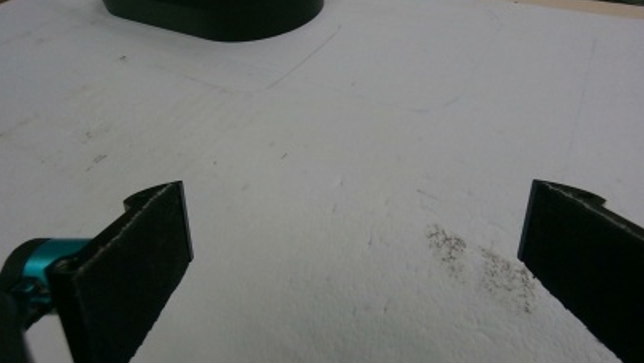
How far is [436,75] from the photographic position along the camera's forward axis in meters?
0.26

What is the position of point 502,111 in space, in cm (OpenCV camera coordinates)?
(11.9, -4.7, 23.1)

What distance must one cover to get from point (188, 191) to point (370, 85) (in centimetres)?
15.1

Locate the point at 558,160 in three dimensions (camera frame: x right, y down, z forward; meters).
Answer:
(0.135, -0.012, 0.199)

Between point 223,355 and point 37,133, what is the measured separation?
23.2 centimetres

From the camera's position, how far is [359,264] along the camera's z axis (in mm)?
165

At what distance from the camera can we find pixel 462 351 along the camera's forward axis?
0.14 meters

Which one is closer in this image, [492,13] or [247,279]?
[247,279]

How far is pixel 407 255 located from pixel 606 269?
0.10m

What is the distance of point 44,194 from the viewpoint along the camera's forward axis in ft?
0.70

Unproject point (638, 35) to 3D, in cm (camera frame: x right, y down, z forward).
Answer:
(25.1, -11.6, 27.9)

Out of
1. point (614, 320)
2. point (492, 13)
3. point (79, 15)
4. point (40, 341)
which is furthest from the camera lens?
point (79, 15)

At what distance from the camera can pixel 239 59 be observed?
305 mm

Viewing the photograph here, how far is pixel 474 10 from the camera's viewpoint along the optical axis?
332 millimetres

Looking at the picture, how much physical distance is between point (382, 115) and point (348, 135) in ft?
0.10

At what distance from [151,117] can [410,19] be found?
0.811ft

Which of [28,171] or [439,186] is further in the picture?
[28,171]

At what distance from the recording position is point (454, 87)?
25.2 cm

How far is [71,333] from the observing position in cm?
5.6

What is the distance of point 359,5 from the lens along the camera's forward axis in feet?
1.18

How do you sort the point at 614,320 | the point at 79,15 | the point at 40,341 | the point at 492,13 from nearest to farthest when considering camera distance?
the point at 614,320
the point at 40,341
the point at 492,13
the point at 79,15

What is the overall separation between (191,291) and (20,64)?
33.5cm

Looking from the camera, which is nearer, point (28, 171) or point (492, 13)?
point (28, 171)
